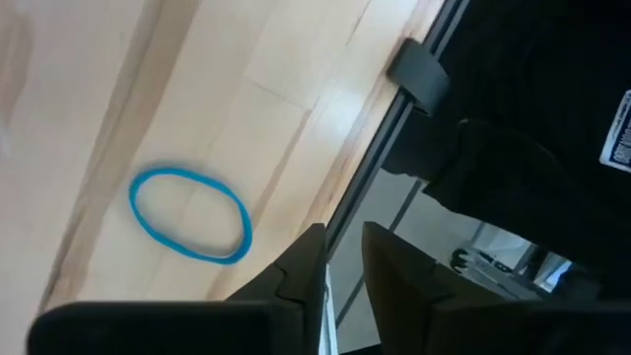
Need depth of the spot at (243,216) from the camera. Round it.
~19 centimeters.
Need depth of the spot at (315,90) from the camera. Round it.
~18 centimeters.
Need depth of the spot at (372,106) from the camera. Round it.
~21 centimeters.
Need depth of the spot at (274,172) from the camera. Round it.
~19 centimeters.
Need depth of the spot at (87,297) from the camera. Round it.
~15 centimeters.
